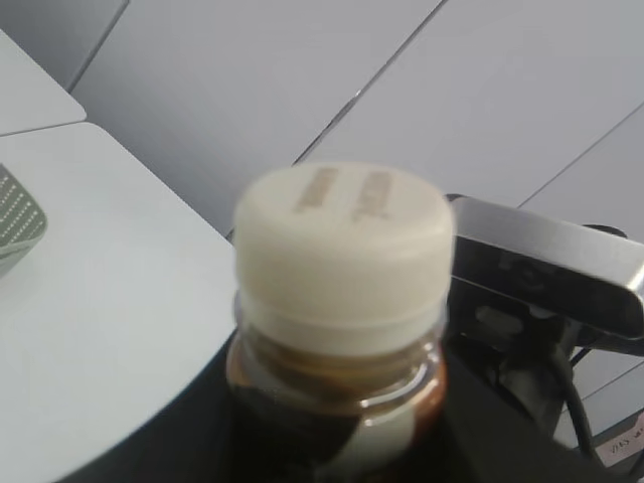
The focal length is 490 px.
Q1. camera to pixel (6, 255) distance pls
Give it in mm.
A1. 413 millimetres

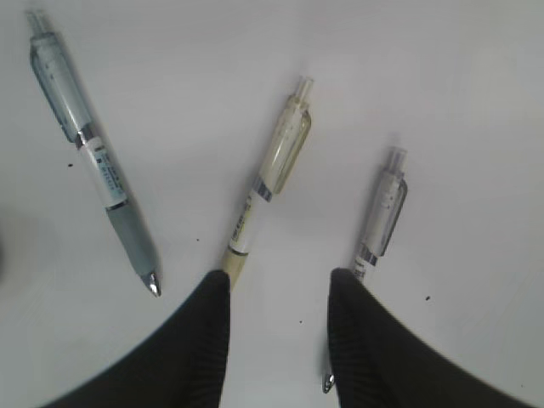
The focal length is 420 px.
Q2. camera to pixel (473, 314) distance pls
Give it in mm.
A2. 244 millimetres

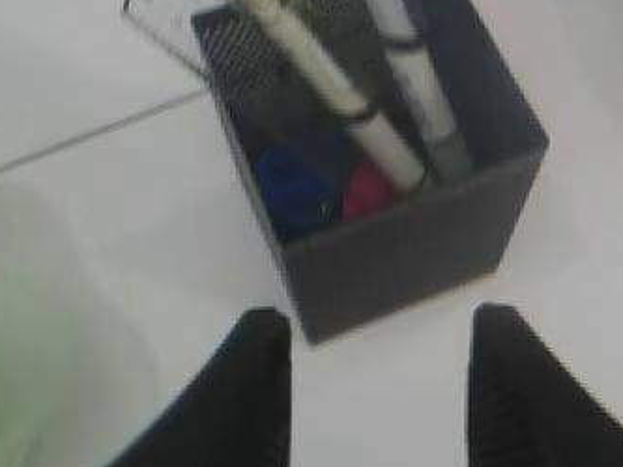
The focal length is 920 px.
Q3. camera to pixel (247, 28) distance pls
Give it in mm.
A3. 235 millimetres

